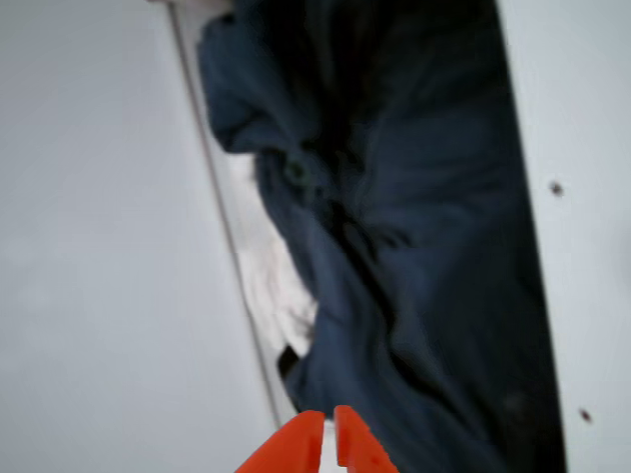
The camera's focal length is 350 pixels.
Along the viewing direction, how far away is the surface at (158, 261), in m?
About 1.227 meters.
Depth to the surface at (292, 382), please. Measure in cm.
About 98.6 centimeters.
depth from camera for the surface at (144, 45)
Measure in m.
About 1.005 meters.
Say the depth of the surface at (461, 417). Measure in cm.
About 47.1 centimeters.
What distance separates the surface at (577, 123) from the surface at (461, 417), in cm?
About 40.8 centimeters.
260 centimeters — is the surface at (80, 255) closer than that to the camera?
Yep.
